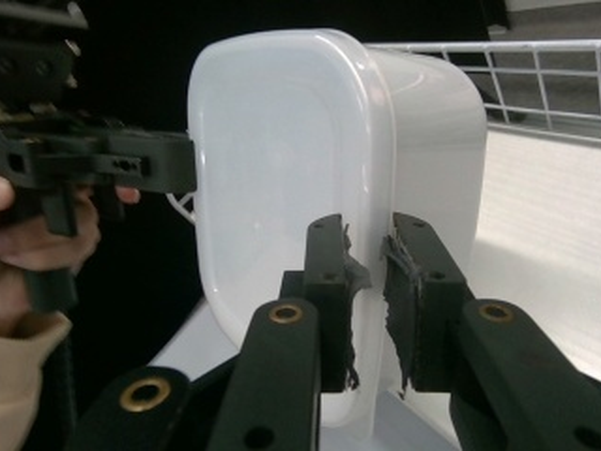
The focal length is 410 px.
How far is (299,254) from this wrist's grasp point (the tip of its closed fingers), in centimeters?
5.6

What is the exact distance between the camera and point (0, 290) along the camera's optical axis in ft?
0.914

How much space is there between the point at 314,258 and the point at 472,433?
0.041 m

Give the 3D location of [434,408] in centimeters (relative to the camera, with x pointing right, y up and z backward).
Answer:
(11.2, -15.3, -33.2)

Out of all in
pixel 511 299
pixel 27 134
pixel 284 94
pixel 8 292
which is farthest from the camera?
pixel 511 299

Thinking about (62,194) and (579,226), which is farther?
(579,226)

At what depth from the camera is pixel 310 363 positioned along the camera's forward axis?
0.189ft

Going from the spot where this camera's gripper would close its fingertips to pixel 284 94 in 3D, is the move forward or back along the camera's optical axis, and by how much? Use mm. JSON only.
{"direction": "forward", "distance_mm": 26}

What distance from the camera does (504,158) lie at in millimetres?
437

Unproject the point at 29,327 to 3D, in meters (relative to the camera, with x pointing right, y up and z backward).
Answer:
(-0.202, -0.076, -0.320)

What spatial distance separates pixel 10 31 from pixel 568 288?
41.9cm

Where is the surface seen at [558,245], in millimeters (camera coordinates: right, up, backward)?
(235, -18, -353)

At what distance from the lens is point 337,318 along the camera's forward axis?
74mm

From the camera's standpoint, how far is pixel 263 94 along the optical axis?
0.492 ft

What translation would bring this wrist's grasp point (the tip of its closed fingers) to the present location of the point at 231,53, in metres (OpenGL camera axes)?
(-0.045, 0.075, -0.053)

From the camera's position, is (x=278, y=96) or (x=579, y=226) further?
(x=579, y=226)

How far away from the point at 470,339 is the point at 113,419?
0.170 ft

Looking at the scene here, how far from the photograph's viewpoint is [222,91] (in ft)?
0.574

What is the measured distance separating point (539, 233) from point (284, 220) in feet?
1.014

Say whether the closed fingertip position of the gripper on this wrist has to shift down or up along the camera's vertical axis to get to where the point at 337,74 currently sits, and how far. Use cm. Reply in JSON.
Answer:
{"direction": "up", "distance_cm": 4.6}

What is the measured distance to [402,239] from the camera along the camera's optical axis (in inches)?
3.56

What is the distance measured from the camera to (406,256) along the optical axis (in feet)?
0.276

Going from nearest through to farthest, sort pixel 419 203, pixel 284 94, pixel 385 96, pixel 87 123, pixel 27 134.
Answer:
pixel 385 96
pixel 284 94
pixel 419 203
pixel 27 134
pixel 87 123

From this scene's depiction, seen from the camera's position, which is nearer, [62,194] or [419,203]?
[419,203]

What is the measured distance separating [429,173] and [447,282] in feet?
0.312

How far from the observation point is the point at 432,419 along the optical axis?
32.9 cm
